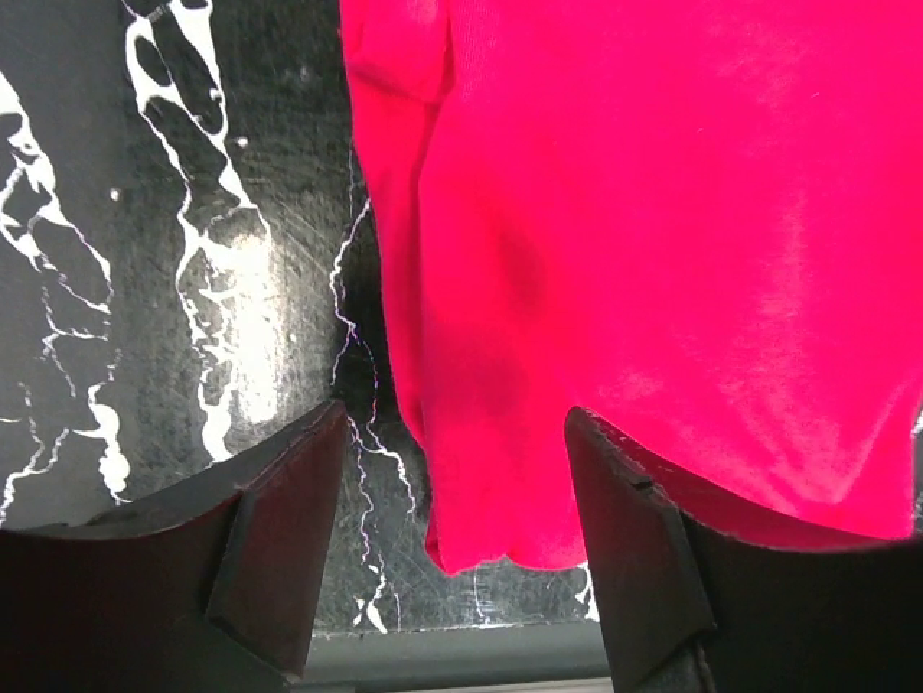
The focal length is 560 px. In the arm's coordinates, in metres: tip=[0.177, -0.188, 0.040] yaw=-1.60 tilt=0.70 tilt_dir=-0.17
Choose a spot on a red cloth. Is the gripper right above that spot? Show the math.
Red cloth: pixel (649, 205)
Going straight down, the gripper lands at: (453, 417)
Error right in the image ≈ 0.058 m
Error up in the image ≈ 0.060 m
Image right, in the arm's axes = (cos(yaw), sin(yaw)) = (cos(-1.60), sin(-1.60)) = (-0.029, -1.000)
Image up, in the arm's axes = (-sin(yaw), cos(yaw)) = (1.000, -0.029)
Move = error right × image right + error up × image up = 0.058 × (-0.029, -1.000) + 0.060 × (1.000, -0.029) = (0.058, -0.060) m
Target = tip + move = (0.177, -0.188) + (0.058, -0.060) = (0.235, -0.248) m
Length of the move = √(0.058² + (-0.060)²) = 0.083 m
Lined up (within 0.02 m)? 0.083 ≥ 0.02, so no
